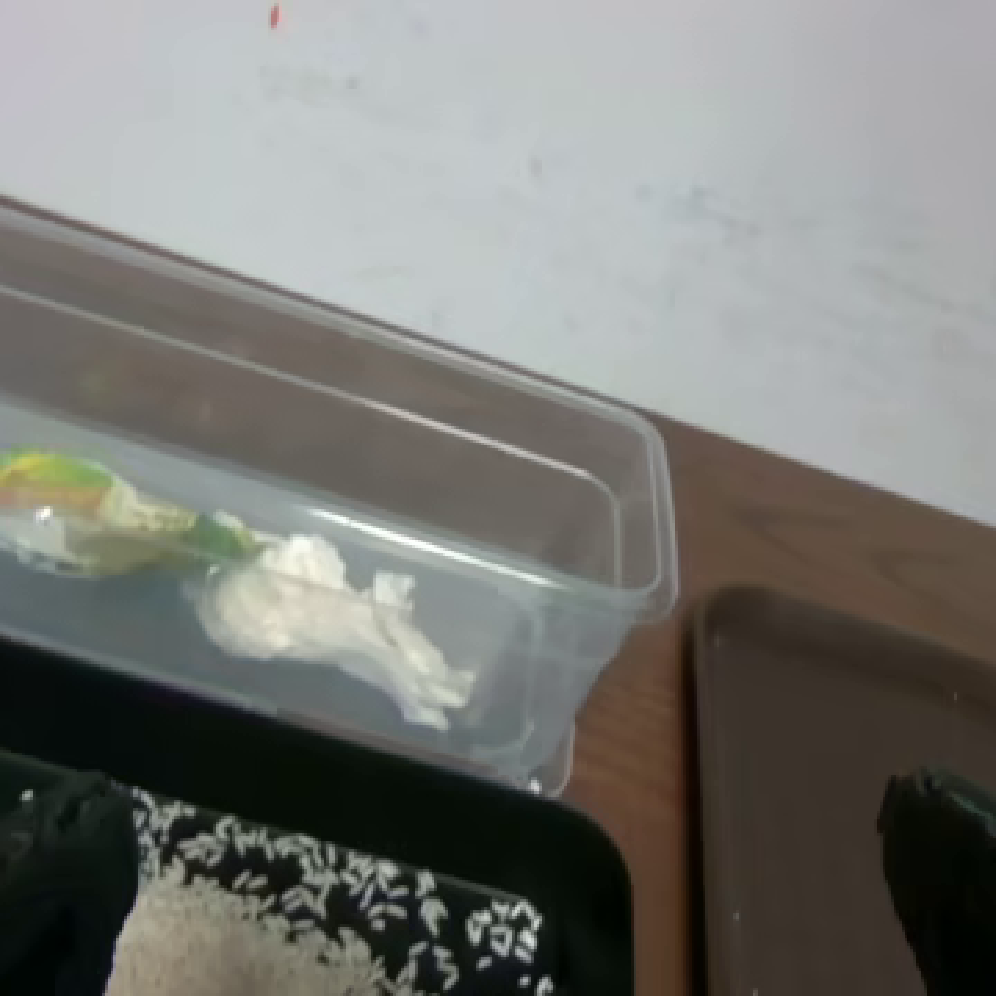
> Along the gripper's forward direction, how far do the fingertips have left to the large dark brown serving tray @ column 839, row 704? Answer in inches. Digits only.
10.6
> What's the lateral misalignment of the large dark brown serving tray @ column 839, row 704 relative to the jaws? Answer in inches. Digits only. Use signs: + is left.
-6.2
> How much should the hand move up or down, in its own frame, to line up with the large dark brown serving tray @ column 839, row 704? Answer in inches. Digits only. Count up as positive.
-8.0
